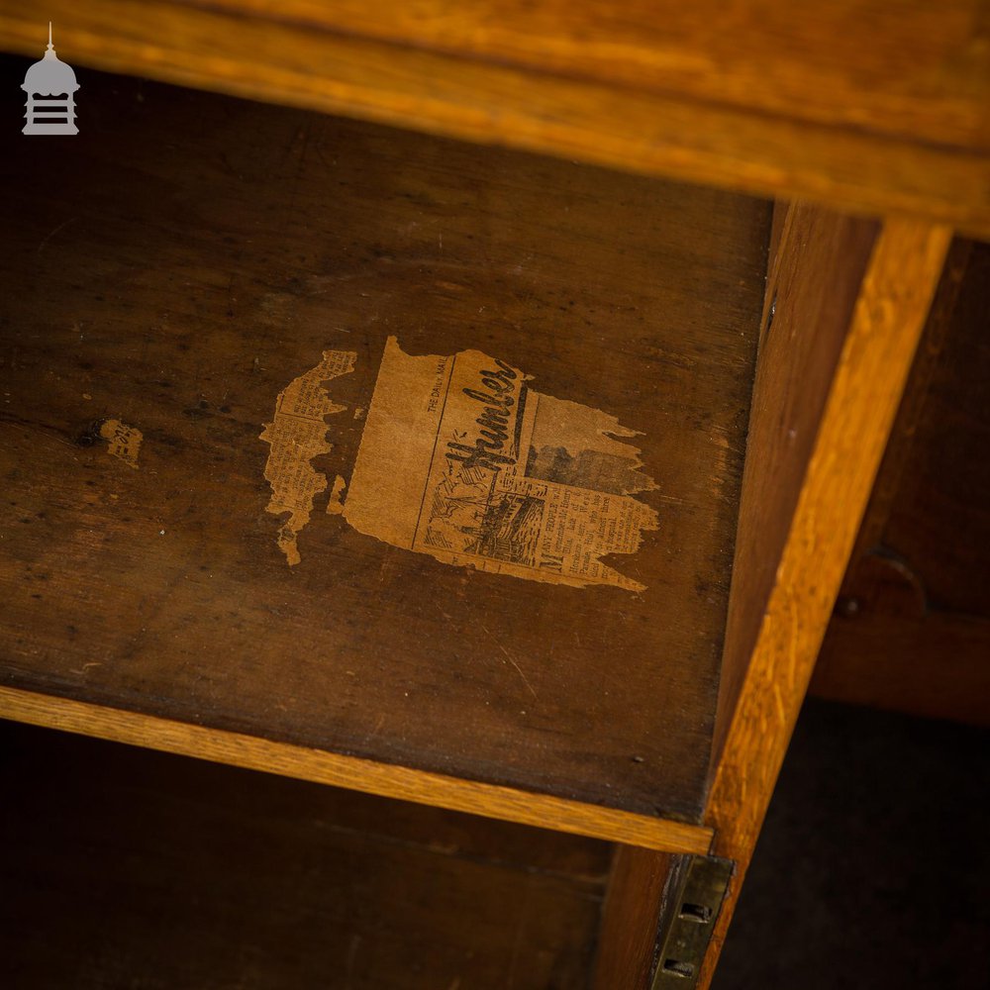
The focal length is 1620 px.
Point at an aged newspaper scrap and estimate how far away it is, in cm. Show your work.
Position in the image: (495, 473)
Opposite edges: (367, 423), (655, 527)
Span in pixels = √((655 − 367)² + (527 − 423)²) = 306 px
True span ≈ 12.5 cm
Depth = focal length × true span / span in pixels = 1620 × 12.5 / 306 = 66.2 cm
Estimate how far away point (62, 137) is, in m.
0.748
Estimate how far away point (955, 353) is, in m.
0.949
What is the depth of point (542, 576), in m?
0.638
